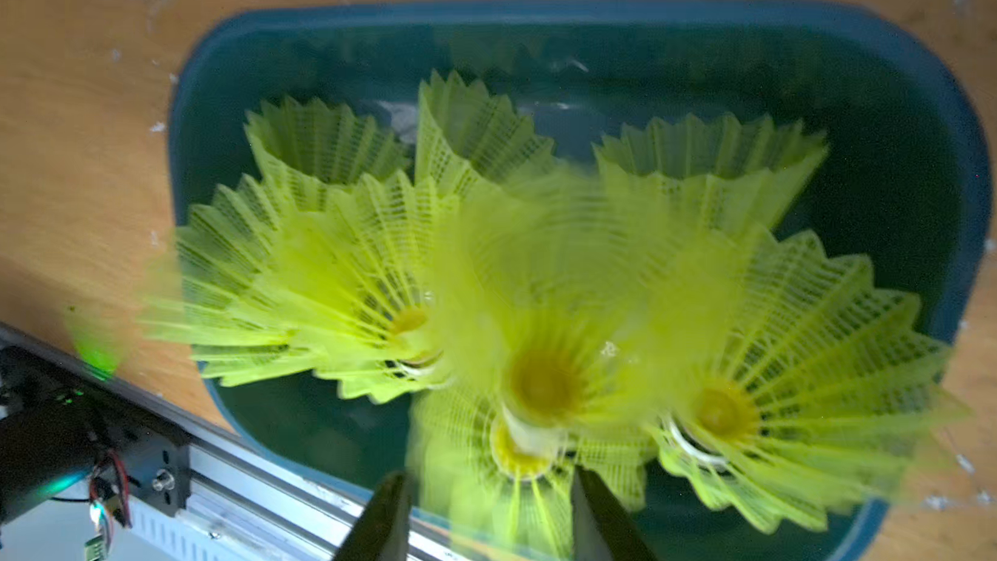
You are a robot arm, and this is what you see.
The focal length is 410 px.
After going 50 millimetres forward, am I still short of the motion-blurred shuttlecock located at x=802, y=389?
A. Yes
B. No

B

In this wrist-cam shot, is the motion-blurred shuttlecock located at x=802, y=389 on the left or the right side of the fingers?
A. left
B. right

B

